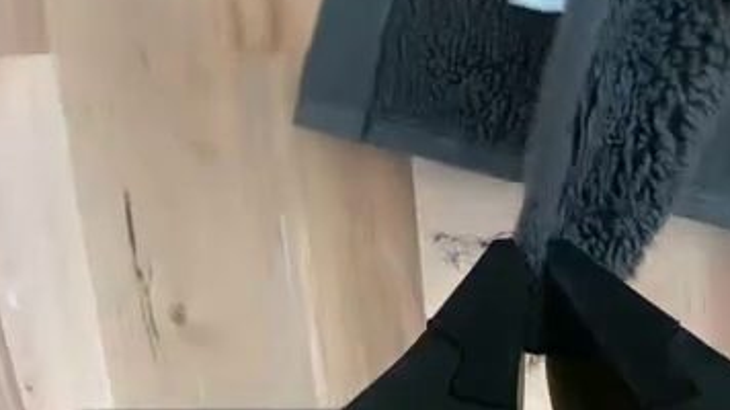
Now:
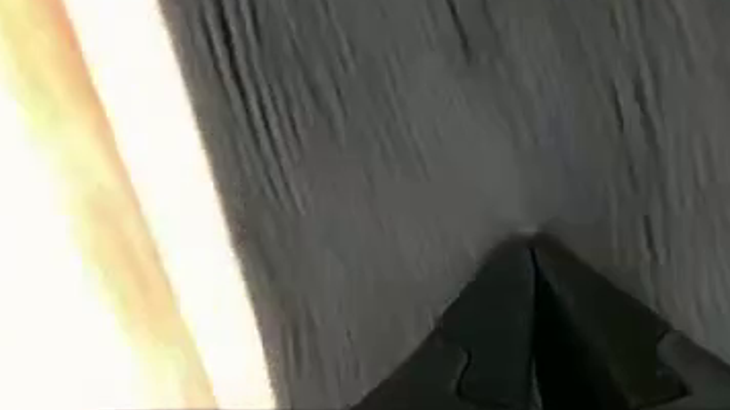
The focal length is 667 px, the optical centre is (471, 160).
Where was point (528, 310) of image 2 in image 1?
on the gripper
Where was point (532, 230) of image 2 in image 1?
moved
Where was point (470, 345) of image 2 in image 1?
on the gripper
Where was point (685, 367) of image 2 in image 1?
on the gripper
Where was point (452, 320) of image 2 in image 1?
on the gripper
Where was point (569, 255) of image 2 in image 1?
on the gripper
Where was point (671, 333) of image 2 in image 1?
on the gripper
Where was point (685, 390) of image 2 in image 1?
on the gripper
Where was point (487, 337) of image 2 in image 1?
on the gripper
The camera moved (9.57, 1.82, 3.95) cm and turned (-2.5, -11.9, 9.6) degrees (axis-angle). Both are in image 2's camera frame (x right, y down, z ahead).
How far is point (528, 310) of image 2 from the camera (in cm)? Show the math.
Same point in image 1: it moves with the camera, so can't triangulate
Depth by eye ≈ 7.8 cm
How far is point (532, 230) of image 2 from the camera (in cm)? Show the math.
Same point in image 1: it moved, so can't triangulate
Depth by eye ≈ 10.4 cm
